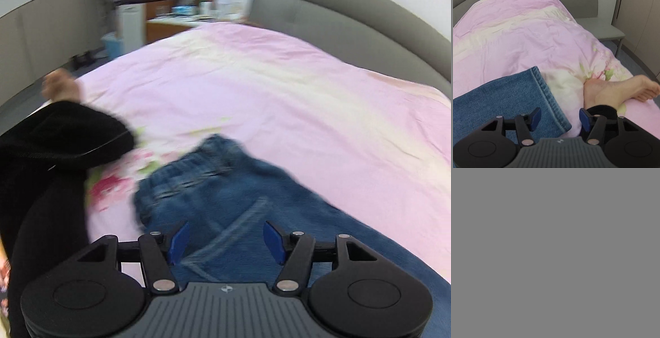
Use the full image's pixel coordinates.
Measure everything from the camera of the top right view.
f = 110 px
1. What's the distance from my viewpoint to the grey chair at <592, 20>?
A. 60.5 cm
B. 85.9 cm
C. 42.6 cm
B
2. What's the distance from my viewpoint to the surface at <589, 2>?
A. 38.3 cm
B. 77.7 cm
B
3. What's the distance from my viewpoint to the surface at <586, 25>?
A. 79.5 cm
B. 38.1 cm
A
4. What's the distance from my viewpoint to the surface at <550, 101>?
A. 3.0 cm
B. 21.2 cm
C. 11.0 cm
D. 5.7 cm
B
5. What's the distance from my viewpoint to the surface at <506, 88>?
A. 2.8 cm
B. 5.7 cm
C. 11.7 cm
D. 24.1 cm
D
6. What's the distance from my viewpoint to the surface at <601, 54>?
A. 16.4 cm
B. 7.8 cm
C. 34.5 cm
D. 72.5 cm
C
